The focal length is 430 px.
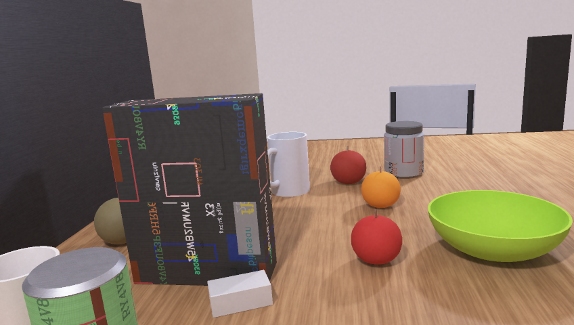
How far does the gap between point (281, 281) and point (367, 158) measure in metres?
0.547

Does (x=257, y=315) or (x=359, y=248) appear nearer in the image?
(x=257, y=315)

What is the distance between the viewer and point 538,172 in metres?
0.808

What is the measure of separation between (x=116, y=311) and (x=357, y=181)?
57.0 centimetres

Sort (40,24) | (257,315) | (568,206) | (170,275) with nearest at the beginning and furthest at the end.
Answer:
(257,315) → (170,275) → (568,206) → (40,24)

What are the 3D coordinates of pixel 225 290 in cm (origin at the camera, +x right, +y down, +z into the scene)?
(-6.2, 13.0, 43.7)

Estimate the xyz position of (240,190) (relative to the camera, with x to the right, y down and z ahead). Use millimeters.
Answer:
(-49, 30, 457)

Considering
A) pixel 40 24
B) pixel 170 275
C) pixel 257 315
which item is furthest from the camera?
pixel 40 24

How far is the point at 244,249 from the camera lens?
0.475 m

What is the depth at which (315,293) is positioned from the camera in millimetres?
464

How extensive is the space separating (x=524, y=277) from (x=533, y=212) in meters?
0.124

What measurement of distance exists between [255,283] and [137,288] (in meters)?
0.154

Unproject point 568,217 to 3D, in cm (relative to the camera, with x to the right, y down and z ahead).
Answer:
(32.1, 6.3, 49.0)

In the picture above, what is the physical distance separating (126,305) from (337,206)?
0.455m

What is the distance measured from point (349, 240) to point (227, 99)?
0.866 ft

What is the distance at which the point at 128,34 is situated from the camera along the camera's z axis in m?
1.112

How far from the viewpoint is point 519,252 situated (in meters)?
0.457

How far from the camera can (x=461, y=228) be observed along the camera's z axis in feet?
1.888

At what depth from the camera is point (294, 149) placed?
2.463ft

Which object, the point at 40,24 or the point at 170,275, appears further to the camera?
the point at 40,24

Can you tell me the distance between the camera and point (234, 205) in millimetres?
462

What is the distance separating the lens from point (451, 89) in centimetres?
216.6

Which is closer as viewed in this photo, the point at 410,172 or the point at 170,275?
the point at 170,275
